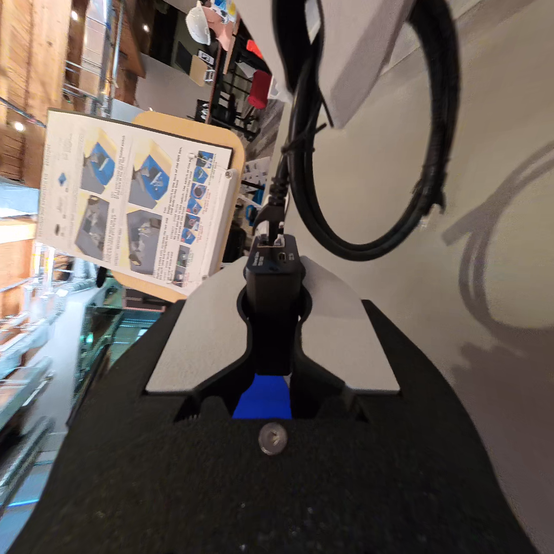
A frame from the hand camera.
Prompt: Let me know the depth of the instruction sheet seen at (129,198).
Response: 45.8 centimeters

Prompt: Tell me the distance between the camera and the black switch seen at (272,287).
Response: 8.8 centimeters

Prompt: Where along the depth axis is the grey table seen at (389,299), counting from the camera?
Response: 21.4 centimeters

